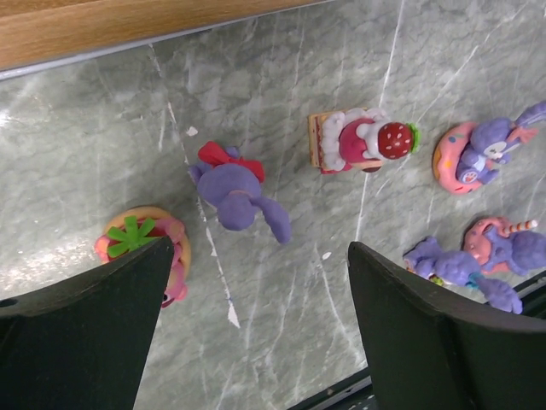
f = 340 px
How far must I push the gripper forward so the fingertips line up with the small purple toy located at x=226, y=178?
~43 millimetres
Left or right of the claw is the small purple toy located at x=226, y=178?
Left
How far must the jaws travel forward to reach the level of the purple bunny toy located at x=499, y=136?
~117 millimetres
Based on this wrist cam shot, is the purple bunny toy located at x=499, y=136 left of where the TCP is now?
No
